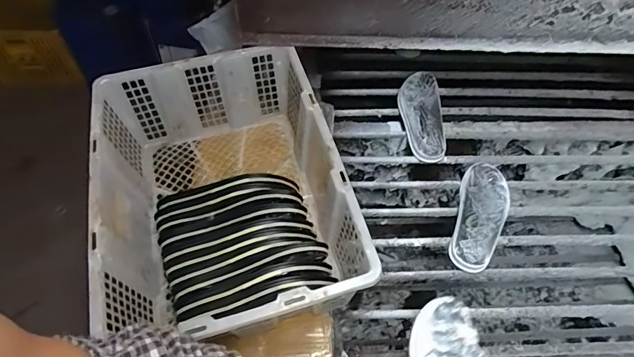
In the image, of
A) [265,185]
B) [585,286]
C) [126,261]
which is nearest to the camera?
[126,261]

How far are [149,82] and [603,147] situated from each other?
101.6cm

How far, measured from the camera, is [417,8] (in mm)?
741

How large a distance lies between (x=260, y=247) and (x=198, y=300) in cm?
11.2

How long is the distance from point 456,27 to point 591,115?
478 mm

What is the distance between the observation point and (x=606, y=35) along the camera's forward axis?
0.79 m

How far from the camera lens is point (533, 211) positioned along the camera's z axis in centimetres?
117.7

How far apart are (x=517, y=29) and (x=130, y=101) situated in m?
0.72

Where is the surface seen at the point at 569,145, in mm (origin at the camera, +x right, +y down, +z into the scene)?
(607, -79, 998)

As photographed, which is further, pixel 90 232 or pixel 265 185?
pixel 265 185

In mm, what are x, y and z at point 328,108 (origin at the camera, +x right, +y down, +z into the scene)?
(25, -154, 920)

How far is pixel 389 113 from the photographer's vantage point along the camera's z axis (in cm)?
96.6

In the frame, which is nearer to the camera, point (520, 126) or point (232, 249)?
point (232, 249)

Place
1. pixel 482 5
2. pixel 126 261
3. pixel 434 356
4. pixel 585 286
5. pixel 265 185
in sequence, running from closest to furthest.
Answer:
pixel 434 356
pixel 126 261
pixel 265 185
pixel 482 5
pixel 585 286

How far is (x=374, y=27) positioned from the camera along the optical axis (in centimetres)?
77.4

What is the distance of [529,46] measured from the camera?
0.79 metres

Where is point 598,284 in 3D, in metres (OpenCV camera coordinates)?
(0.754, 0.285, 1.112)

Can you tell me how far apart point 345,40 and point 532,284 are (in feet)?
2.83

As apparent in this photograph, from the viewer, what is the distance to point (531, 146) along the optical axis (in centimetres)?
101.0

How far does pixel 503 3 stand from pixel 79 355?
79.0 cm

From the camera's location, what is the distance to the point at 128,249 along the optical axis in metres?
0.61

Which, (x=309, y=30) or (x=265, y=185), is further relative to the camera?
(x=309, y=30)

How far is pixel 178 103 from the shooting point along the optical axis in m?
0.80
